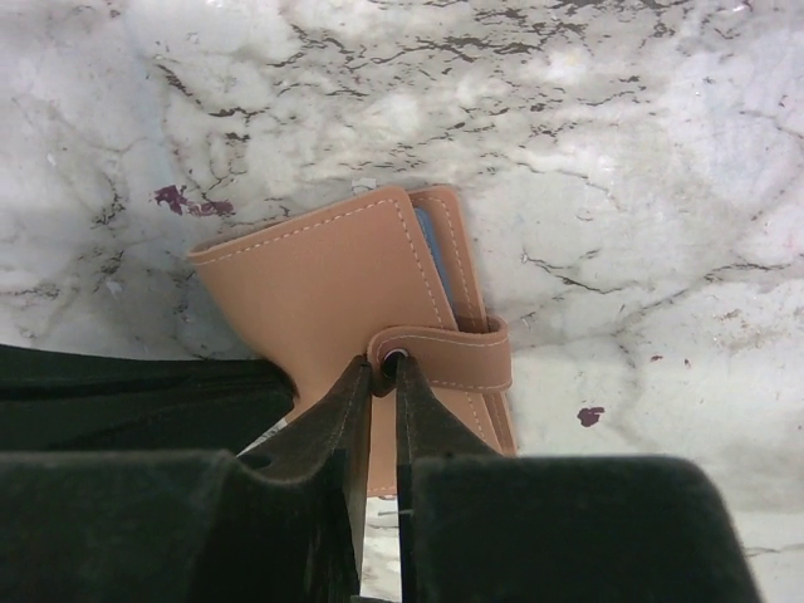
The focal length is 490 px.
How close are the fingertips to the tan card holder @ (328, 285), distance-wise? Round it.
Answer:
3 centimetres.
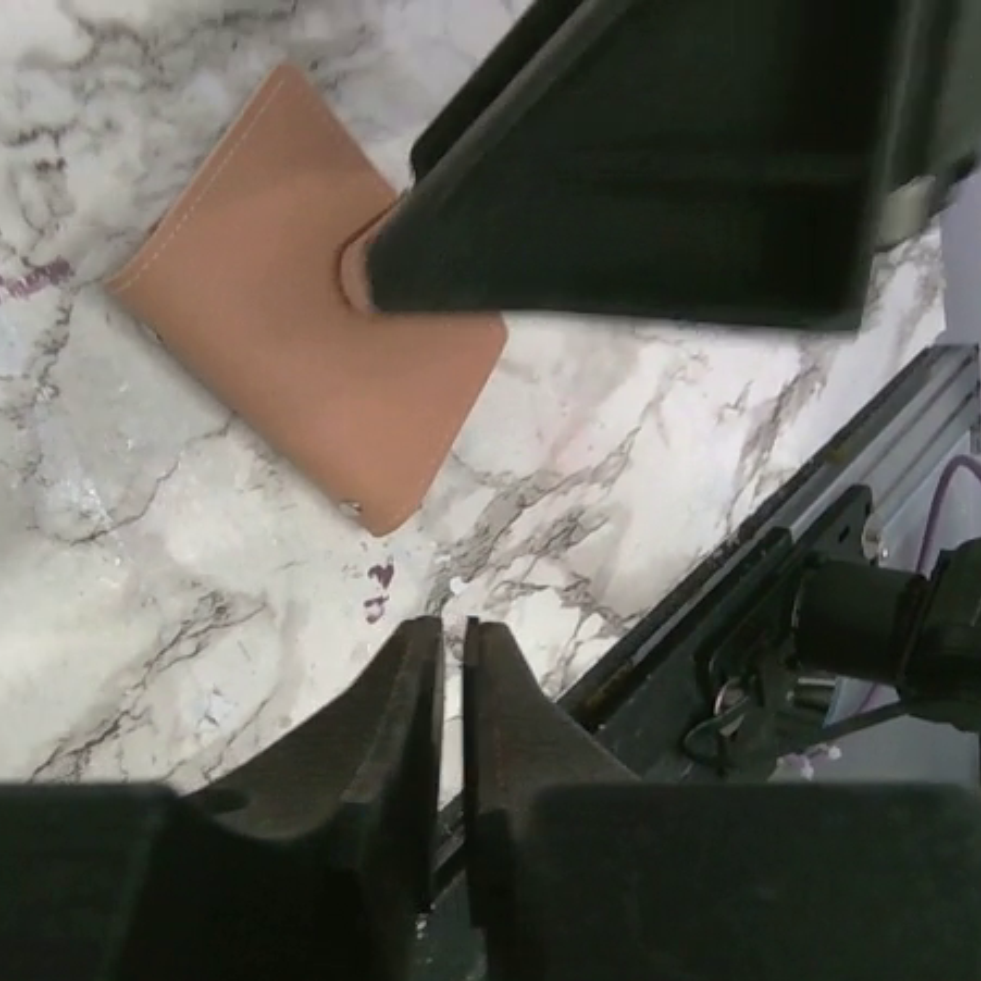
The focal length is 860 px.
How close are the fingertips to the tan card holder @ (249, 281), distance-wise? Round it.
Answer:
11 centimetres.
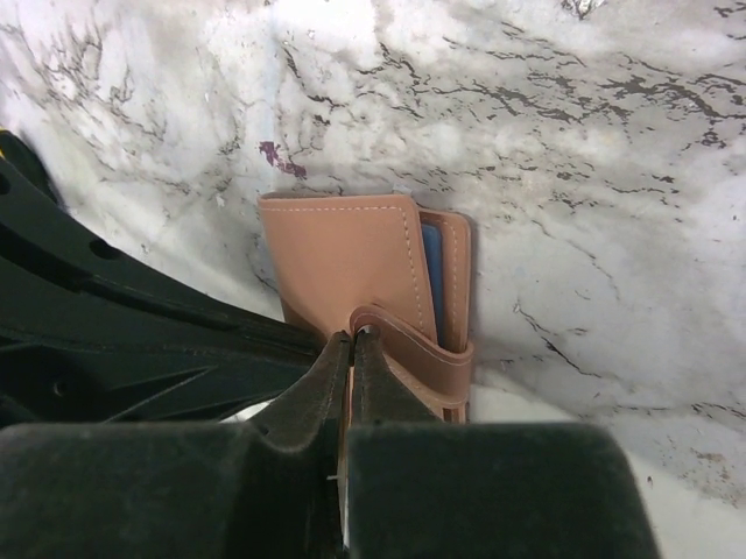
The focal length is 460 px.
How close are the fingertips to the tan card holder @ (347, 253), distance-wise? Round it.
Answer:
3 centimetres.
